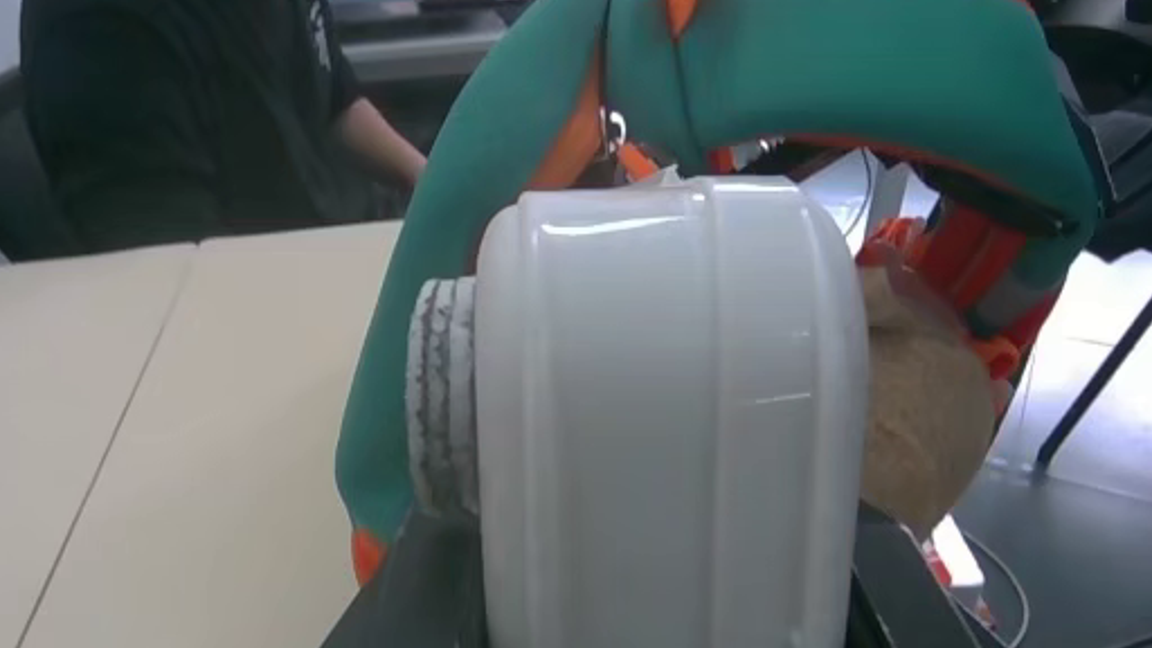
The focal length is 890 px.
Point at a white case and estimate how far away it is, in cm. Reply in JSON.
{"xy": [673, 331], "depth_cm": 6.1}
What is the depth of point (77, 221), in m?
0.825
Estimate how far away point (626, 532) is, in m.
0.061
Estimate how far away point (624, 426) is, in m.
0.060
